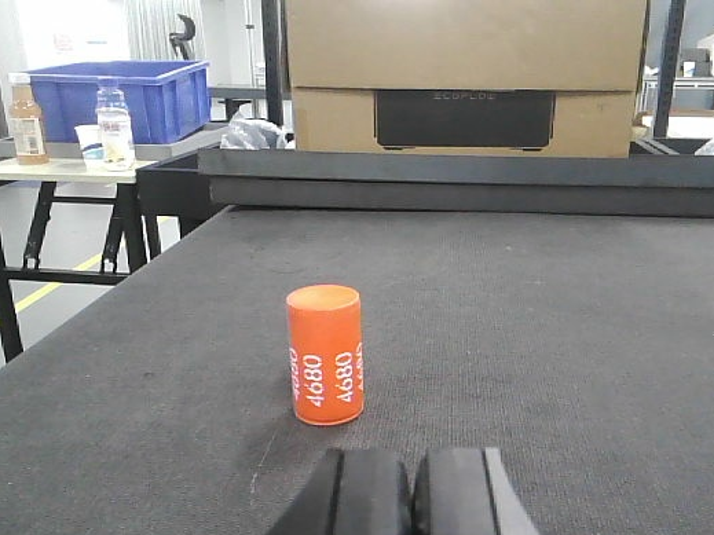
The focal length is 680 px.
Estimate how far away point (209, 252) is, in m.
0.776
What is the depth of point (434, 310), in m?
0.609
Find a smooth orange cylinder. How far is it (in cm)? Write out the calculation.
Position in the image: (322, 310)
Opposite edges: (322, 285), (329, 425)
Apparent size = √((329 - 322)² + (425 - 285)²) = 140 px
True size ≈ 8.8 cm
Depth = focal length · true size / apparent size = 680 · 8.8 / 140 = 42.7 cm
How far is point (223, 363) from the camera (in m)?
0.511
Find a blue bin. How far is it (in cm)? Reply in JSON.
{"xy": [165, 92], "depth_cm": 153.1}
